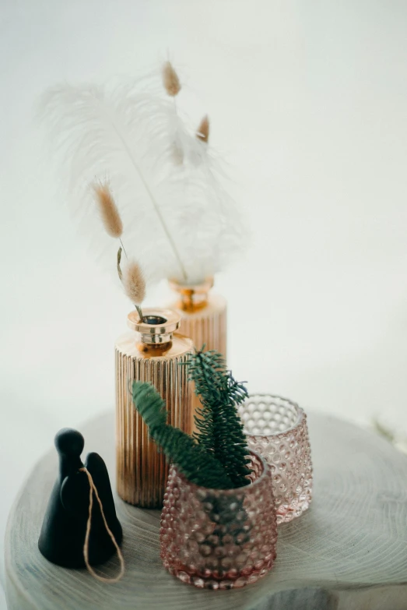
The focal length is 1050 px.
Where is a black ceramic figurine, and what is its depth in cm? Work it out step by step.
Location: (77, 507)
Opposite edges: (75, 431), (78, 566)
Apparent size = √((78 - 75)² + (566 - 431)²) = 135 px
Real size ≈ 8.5 cm
Depth = focal length · real size / apparent size = 1050 · 8.5 / 135 = 66.1 cm
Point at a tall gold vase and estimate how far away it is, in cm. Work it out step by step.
Location: (173, 388)
Opposite edges: (138, 505), (158, 308)
Apparent size = √((158 - 138)² + (505 - 308)²) = 198 px
Real size ≈ 13.4 cm
Depth = focal length · real size / apparent size = 1050 · 13.4 / 198 = 71.1 cm
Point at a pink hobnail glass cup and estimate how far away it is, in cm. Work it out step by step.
Location: (219, 530)
Opposite edges: (163, 559), (273, 502)
Apparent size = √((273 - 163)² + (559 - 502)²) = 124 px
Real size ≈ 7.5 cm
Depth = focal length · real size / apparent size = 1050 · 7.5 / 124 = 63.5 cm
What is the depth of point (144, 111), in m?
0.760
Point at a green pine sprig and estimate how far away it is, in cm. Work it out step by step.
Location: (219, 414)
Opposite edges: (204, 351), (238, 485)
Apparent size = √((238 - 204)² + (485 - 351)²) = 138 px
Real size ≈ 8.7 cm
Depth = focal length · real size / apparent size = 1050 · 8.7 / 138 = 66.2 cm
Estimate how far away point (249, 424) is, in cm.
76.2
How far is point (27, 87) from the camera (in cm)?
90.1
